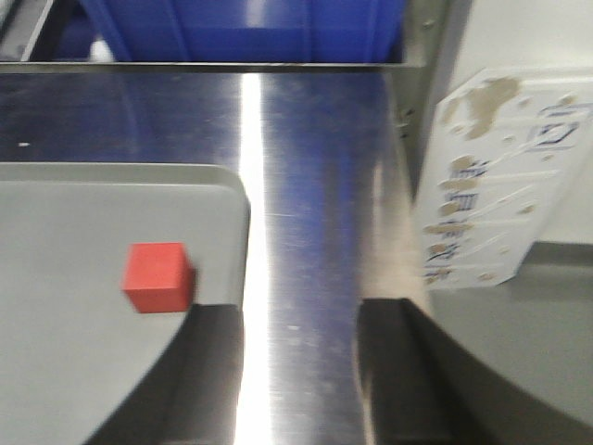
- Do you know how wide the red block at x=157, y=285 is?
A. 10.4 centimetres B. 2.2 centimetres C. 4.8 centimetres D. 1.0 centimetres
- C.
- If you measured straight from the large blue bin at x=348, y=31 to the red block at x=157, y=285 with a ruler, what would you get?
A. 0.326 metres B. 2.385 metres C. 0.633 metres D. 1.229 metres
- A.
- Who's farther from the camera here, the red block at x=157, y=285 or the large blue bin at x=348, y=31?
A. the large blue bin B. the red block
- A.
